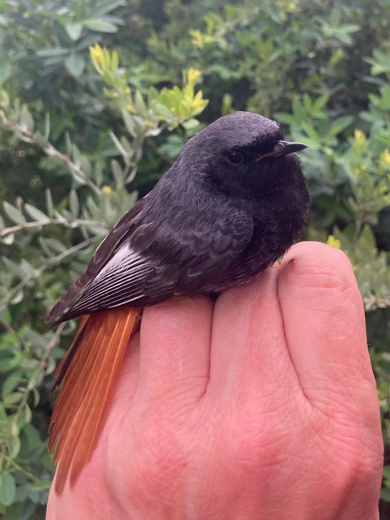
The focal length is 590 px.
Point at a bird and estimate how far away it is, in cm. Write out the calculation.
Pixel: (172, 260)
Edge pixels: (50, 450), (279, 127)
Size in pixels = √((279 - 50)² + (450 - 127)²) = 396 px
Actual size ≈ 12.0 cm
Depth = focal length · actual size / size in pixels = 590 · 12.0 / 396 = 17.9 cm
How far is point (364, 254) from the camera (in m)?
0.200
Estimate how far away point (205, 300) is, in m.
0.182
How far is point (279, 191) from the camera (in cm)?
17.9
